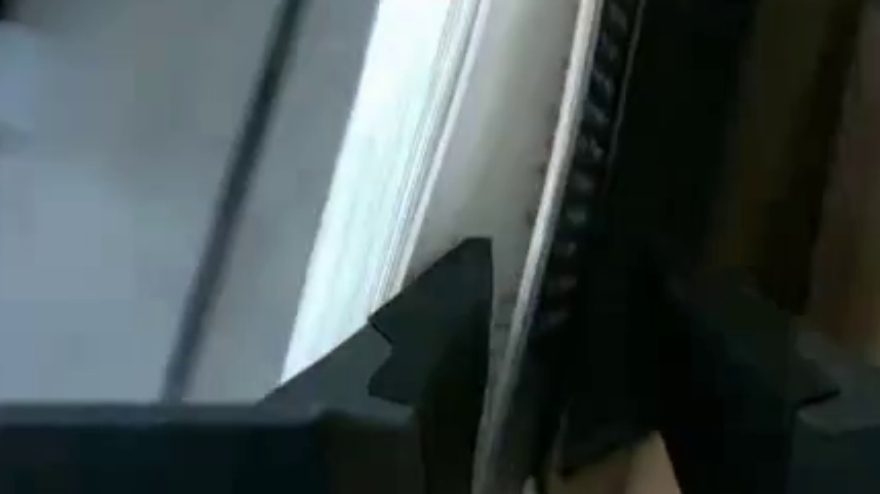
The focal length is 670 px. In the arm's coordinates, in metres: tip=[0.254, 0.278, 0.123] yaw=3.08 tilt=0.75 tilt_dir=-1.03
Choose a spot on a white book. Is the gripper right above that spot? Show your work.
White book: pixel (456, 83)
Where the gripper would land: (572, 269)
Error right in the picture ≈ -0.010 m
Error up in the picture ≈ 0.027 m
Picture right, in the arm's axes = (cos(yaw), sin(yaw)) = (cos(3.08), sin(3.08)) = (-0.998, 0.062)
Picture up, in the arm's axes = (-sin(yaw), cos(yaw)) = (-0.062, -0.998)
Move = error right · picture right + error up · picture up = -0.010 · (-0.998, 0.062) + 0.027 · (-0.062, -0.998) = (0.008, -0.028) m
New position = tip + move = (0.254, 0.278) + (0.008, -0.028) = (0.262, 0.250) m
Distance to move = √(0.008² + (-0.028)²) = 0.029 m
Lined up (within 0.02 m)? 0.029 ≥ 0.02, so no
